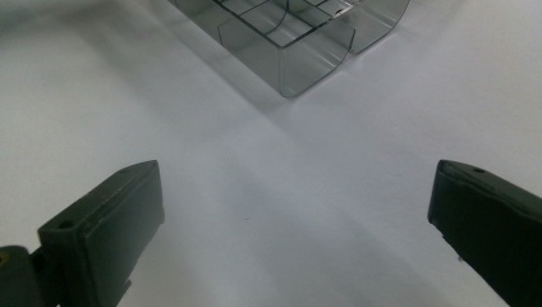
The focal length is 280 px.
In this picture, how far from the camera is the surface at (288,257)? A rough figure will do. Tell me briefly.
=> That's 128 millimeters.
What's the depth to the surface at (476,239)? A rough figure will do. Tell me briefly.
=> 73 millimeters or so.
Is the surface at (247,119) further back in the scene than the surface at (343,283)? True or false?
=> true
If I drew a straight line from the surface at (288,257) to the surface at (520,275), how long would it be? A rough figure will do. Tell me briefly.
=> roughly 84 millimeters
